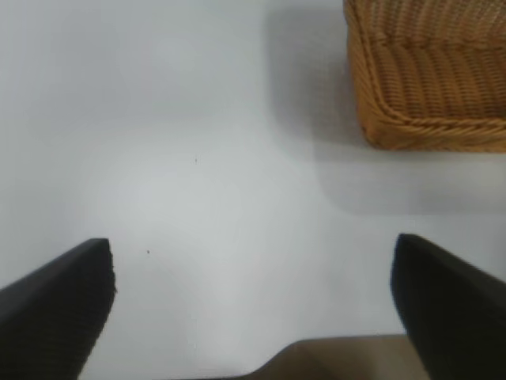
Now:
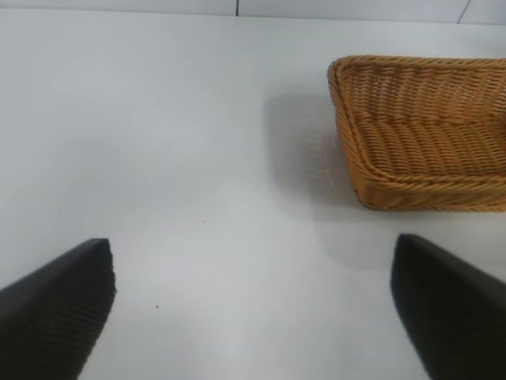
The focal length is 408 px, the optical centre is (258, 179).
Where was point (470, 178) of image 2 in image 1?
[493, 122]
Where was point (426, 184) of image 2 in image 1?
[444, 128]
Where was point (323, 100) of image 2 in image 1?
[333, 17]
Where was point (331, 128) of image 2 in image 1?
[340, 51]
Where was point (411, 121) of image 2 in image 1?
[431, 45]
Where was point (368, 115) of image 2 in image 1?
[384, 36]
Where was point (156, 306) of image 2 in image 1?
[148, 251]
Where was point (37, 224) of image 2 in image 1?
[13, 159]
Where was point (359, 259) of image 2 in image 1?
[361, 203]
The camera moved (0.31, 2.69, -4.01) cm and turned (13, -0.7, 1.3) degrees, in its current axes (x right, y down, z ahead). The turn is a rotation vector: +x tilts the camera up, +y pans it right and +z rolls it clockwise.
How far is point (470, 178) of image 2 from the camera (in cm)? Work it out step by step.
Match in image 1: (493, 122)
Lens distortion: small
With the camera's turn undone = (493, 122) rotated by (-13, 0.7, -1.3) degrees = (498, 210)
Shift in y = 210 - 178 = 32 px
Pixels from centre = 210 - 179 = 31 px
Depth = (focal length * move down - pixels from centre * move ahead) / shift = (408 * 2.69 - 31 * (-4.01)) / 32 = (1097.52 - (-124.31)) / 32 = 1221.83 / 32 = 38.2 cm
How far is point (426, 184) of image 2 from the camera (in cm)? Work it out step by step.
Match in image 1: (444, 128)
Lens distortion: small
With the camera's turn undone = (444, 128) rotated by (-13, 0.7, -1.3) degrees = (449, 217)
Shift in y = 217 - 184 = 33 px
Pixels from centre = 217 - 179 = 38 px
Depth = (focal length * move down - pixels from centre * move ahead) / shift = (408 * 2.69 - 38 * (-4.01)) / 33 = (1097.52 - (-152.38)) / 33 = 1249.9 / 33 = 37.9 cm
